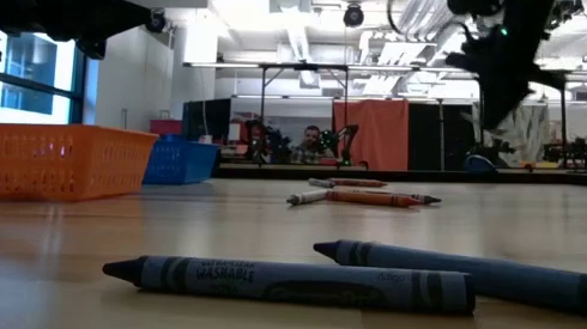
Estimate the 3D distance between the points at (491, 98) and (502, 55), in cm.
6.2
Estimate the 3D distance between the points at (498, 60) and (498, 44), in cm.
2.1
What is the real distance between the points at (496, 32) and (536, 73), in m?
0.085
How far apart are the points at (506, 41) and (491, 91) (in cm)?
7.2
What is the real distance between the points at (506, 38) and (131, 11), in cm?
45.2
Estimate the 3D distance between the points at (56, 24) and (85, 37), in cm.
3.7
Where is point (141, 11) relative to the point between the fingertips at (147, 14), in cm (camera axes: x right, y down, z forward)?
-0.3, -0.2, -0.6
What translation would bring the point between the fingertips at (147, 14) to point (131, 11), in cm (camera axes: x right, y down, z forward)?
-1.3, -0.1, -1.1
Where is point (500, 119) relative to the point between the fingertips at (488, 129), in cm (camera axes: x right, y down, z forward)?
1.0, -1.5, -1.7
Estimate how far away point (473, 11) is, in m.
0.552
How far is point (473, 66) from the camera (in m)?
0.482
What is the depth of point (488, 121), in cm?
55.7
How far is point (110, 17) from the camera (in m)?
0.401
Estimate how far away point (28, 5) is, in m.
0.332
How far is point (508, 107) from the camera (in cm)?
54.0
